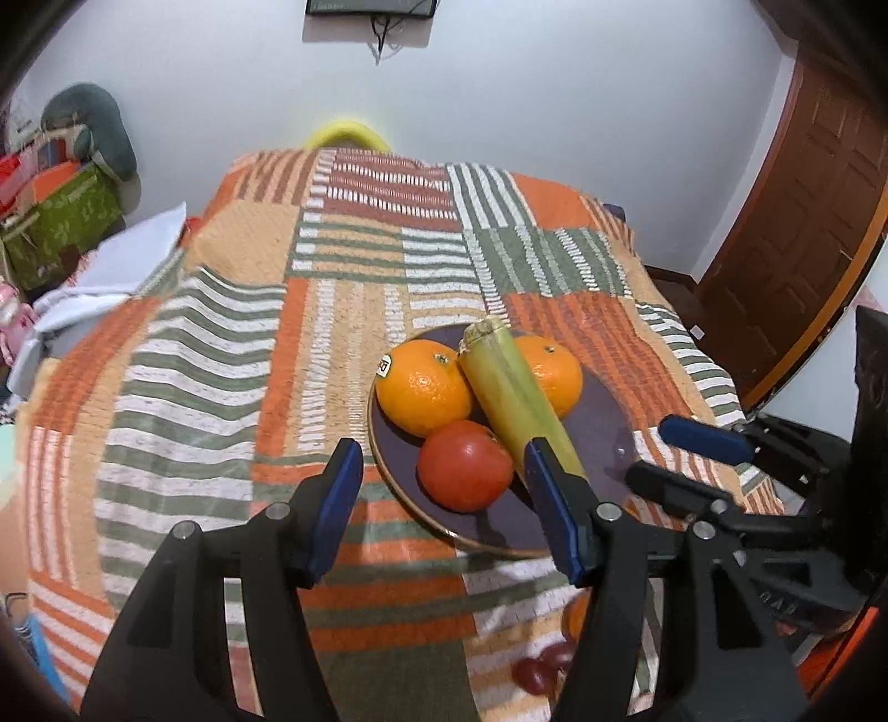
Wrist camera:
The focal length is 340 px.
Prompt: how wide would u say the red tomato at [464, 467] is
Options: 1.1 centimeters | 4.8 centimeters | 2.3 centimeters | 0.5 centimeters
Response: 4.8 centimeters

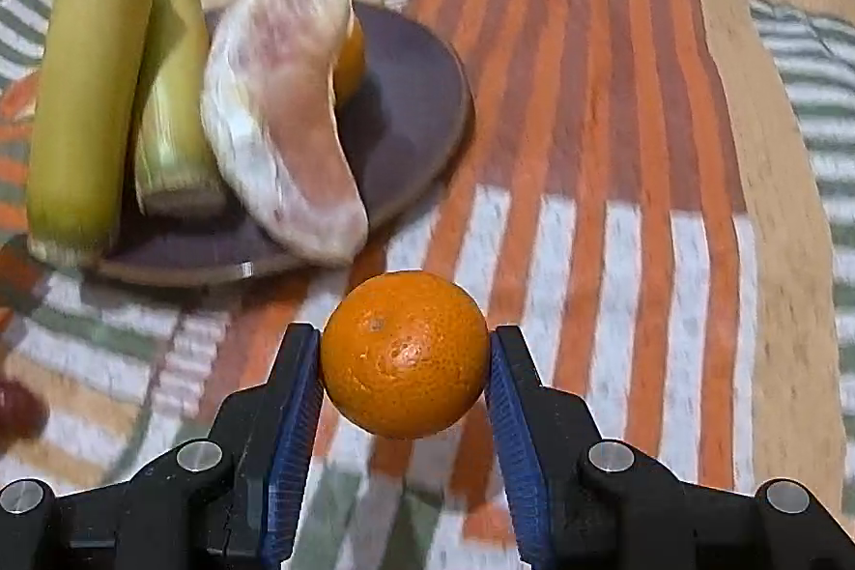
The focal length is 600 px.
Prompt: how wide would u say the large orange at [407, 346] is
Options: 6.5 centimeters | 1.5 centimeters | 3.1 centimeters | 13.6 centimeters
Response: 3.1 centimeters

